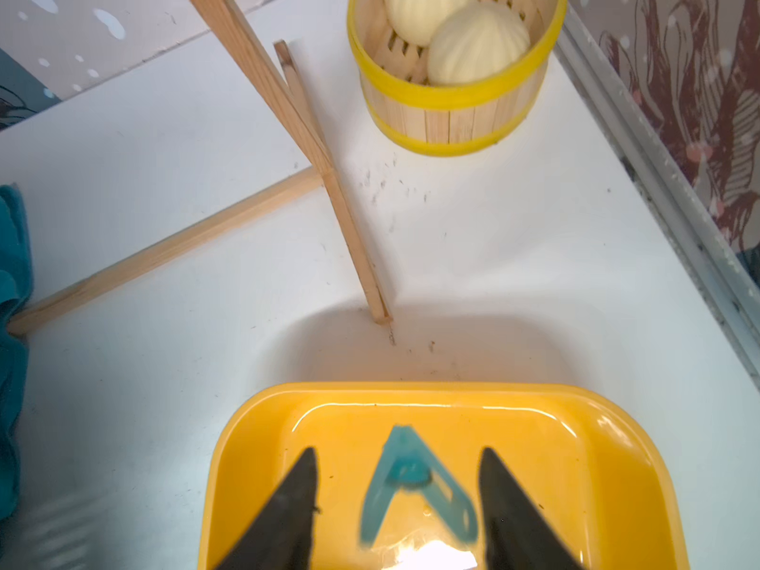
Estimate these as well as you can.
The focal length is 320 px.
Operator: distance left right from fingers to the yellow tub at (x=431, y=390), in cm? Tell me briefly.
Robot: Estimate: 1.9 centimeters right.
Operator: How far away from the fingertips is the bun steamer at (x=454, y=99), in cm? Tell me briefly.
Robot: About 21.9 centimeters.
Operator: How far apart are the jaw tips and the blurred light blue clothespin at (x=402, y=465), in cm? Tell me briefly.
Robot: That's about 15.1 centimeters.
Operator: Suppose you drive the end effector forward by 10 centimeters. Would you still come up short of the yellow tub at (x=431, y=390)? Reply YES or NO.
Robot: NO
